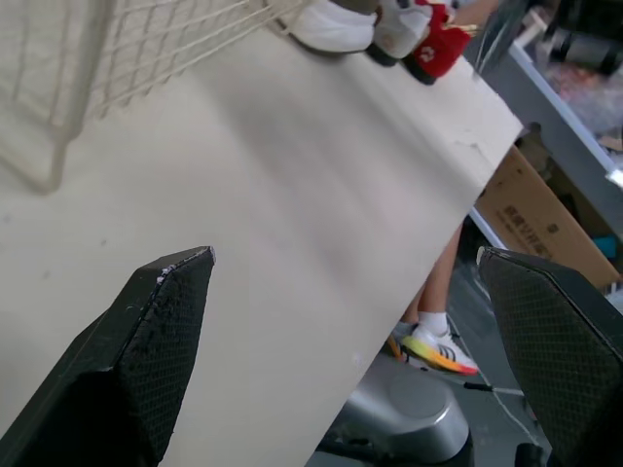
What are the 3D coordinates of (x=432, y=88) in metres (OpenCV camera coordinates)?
(0.149, -0.185, 0.483)

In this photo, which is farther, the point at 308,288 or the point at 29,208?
the point at 308,288

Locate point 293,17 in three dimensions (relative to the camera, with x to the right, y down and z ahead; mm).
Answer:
(-18, -182, 319)

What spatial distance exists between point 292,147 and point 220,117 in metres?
0.051

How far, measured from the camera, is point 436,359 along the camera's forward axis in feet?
3.530

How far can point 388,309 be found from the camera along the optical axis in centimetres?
22.9

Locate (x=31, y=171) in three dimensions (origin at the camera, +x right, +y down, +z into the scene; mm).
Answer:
(-110, -24, 146)

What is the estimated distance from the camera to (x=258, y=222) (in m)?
0.203

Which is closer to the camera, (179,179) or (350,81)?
(179,179)

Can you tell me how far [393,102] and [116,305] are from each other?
37.2 cm

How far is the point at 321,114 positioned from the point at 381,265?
0.128 m

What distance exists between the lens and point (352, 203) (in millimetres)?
261

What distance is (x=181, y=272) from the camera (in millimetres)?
79

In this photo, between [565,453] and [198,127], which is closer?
[565,453]

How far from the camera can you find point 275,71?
11.27 inches

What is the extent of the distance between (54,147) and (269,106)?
139mm

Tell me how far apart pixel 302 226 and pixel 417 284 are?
0.094 m

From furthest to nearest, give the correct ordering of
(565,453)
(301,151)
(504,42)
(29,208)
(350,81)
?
(350,81), (301,151), (504,42), (29,208), (565,453)

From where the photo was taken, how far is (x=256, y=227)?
0.200 metres

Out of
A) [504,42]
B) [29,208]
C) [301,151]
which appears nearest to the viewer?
[29,208]

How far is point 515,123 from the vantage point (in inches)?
24.81

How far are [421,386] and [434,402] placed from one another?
18 mm

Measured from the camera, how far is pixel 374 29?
395mm
